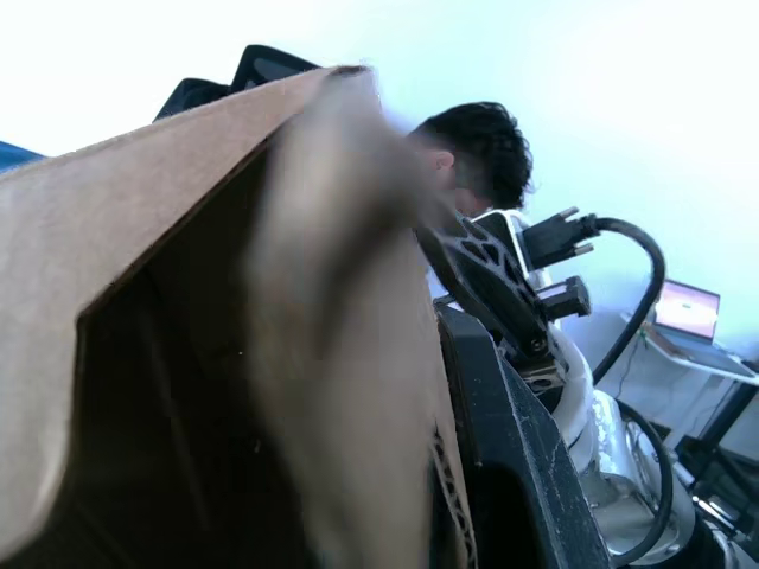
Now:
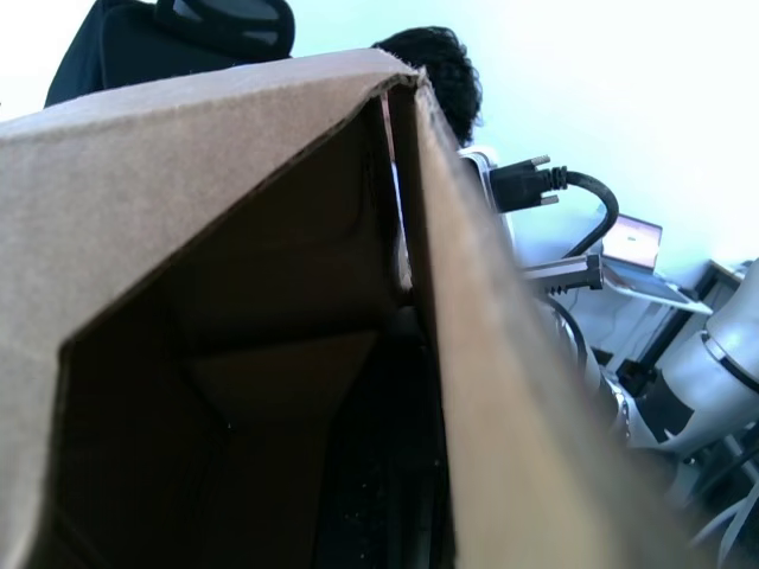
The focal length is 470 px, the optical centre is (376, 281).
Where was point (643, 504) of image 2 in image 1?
on the gripper
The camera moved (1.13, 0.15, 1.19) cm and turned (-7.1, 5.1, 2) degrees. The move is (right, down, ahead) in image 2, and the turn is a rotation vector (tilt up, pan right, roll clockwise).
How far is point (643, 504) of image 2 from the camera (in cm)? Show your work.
In image 1: it moves with the camera, so can't triangulate
Depth by eye ≈ 4.6 cm
